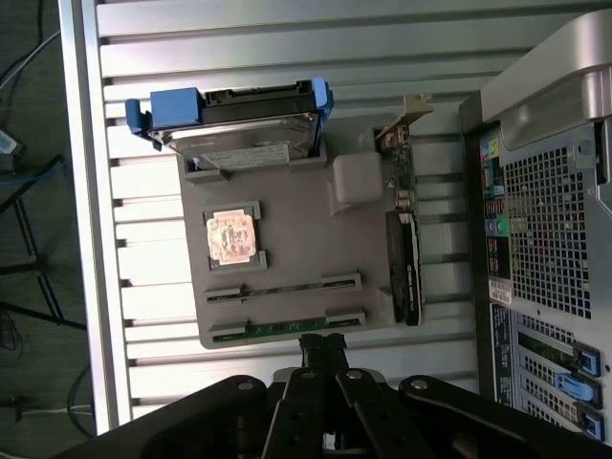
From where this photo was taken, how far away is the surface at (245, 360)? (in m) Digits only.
0.371

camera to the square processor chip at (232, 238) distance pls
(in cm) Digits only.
34.7

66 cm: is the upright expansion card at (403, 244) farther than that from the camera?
No

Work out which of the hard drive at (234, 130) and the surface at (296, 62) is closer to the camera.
hard drive at (234, 130)

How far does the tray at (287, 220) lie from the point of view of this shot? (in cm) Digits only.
35.9

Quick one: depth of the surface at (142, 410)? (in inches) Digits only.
14.6

